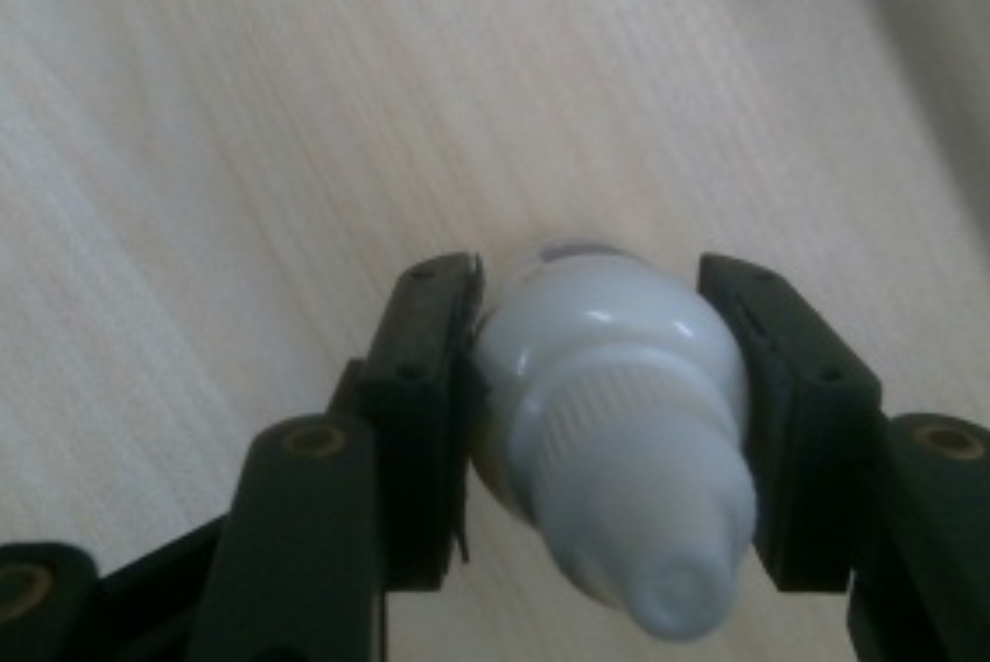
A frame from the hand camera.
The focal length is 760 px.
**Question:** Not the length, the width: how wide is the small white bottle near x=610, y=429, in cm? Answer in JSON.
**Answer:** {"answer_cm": 2.7}

